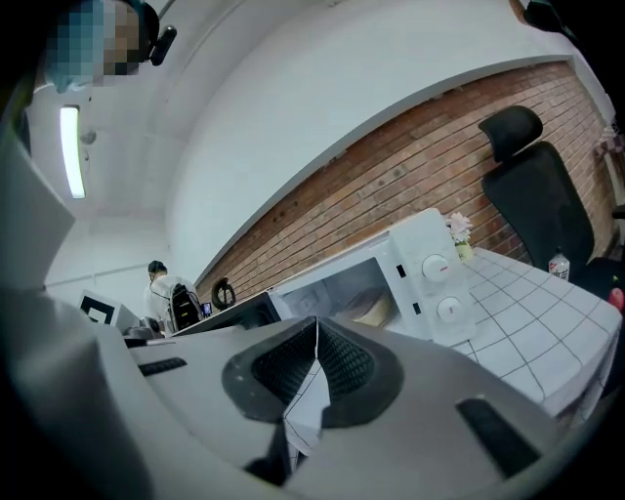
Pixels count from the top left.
Comparing how far the point at [310, 280] and the point at [311, 121] are from the camera, the nearer is the point at [310, 280].
Out of the point at [299, 227] and the point at [421, 133], the one further from the camera is the point at [299, 227].
A straight line from the point at [421, 133] to the point at [311, 121] would be 52.4 centimeters long.
